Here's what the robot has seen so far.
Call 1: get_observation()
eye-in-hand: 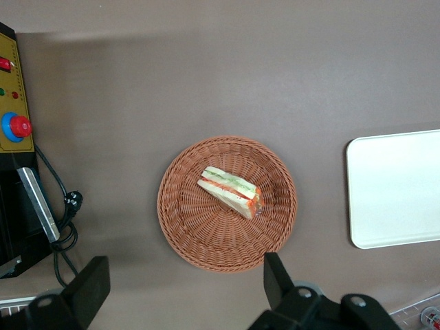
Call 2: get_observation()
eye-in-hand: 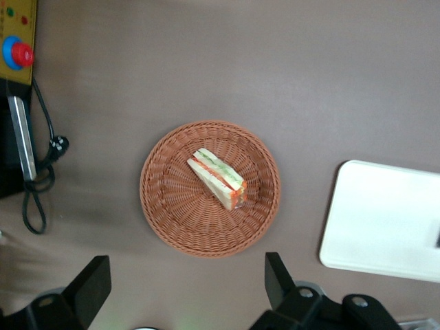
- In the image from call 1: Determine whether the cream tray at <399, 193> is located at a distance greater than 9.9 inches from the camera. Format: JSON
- {"result": true}
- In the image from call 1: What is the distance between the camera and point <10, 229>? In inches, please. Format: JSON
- {"result_in": 18.9}
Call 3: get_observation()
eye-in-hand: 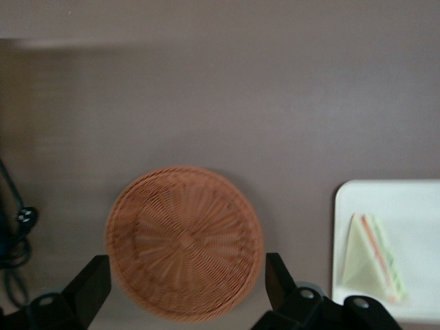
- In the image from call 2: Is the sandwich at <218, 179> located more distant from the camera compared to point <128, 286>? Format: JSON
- {"result": false}
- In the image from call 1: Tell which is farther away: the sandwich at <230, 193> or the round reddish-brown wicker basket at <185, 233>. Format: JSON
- {"result": "round reddish-brown wicker basket"}
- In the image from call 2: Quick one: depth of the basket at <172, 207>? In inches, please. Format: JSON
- {"result_in": 23.5}
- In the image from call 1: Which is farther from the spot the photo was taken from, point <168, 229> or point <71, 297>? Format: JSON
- {"result": "point <168, 229>"}
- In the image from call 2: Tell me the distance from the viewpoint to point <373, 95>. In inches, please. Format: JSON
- {"result_in": 23.6}
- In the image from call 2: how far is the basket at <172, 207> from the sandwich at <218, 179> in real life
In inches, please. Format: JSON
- {"result_in": 6.1}
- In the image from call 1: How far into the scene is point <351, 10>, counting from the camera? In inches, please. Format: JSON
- {"result_in": 23.2}
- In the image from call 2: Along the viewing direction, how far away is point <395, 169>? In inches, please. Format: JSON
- {"result_in": 24.5}
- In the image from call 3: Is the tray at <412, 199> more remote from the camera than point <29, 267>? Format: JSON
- {"result": false}
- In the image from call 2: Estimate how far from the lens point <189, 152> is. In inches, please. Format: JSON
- {"result_in": 23.1}
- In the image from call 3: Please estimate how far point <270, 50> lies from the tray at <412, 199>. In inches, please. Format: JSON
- {"result_in": 15.0}
